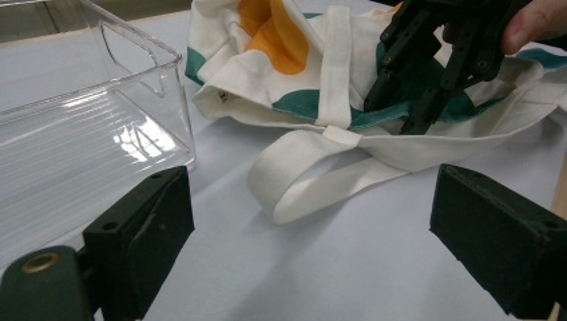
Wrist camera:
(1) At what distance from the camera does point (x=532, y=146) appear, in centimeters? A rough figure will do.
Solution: I'd say 25 cm.
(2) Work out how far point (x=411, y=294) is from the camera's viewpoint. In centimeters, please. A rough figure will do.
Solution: Around 15 cm.
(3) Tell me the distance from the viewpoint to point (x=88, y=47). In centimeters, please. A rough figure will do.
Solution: Around 34 cm.
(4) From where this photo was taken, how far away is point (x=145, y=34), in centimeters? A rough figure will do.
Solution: 18 cm or so.
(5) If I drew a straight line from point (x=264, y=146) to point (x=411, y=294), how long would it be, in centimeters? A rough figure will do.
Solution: Straight line: 14 cm.
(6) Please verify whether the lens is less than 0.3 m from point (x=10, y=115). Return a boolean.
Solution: True
